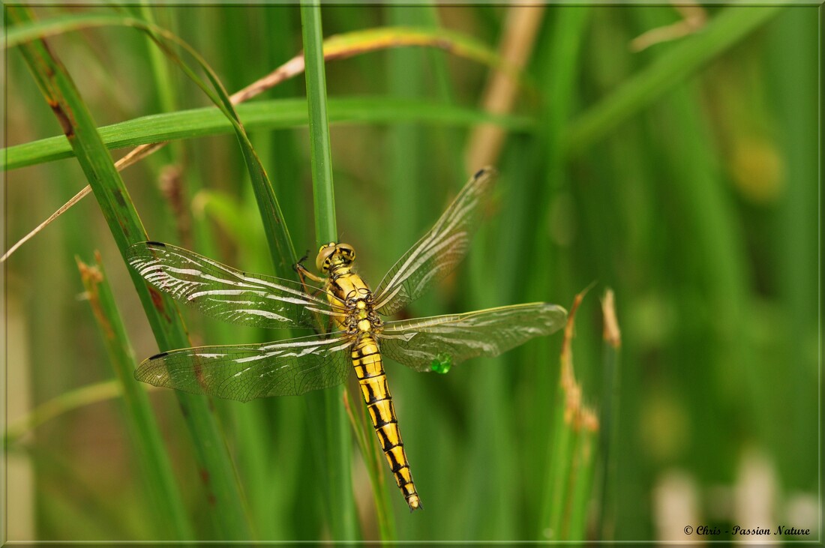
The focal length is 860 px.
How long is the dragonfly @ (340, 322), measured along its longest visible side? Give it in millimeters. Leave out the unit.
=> 78
